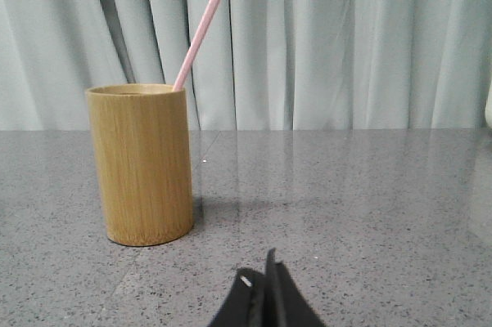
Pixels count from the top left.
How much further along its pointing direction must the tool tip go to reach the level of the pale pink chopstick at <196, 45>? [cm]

25.1 centimetres

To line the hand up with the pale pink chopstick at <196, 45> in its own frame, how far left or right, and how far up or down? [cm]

left: 5.3 centimetres, up: 6.3 centimetres

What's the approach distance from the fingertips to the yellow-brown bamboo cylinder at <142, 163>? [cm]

21.2 centimetres

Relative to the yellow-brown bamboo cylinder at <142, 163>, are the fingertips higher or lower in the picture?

lower

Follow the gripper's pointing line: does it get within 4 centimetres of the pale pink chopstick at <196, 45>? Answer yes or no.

no

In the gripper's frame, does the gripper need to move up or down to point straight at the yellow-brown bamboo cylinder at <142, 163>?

down

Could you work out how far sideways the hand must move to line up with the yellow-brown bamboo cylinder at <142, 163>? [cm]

left: 9.6 centimetres

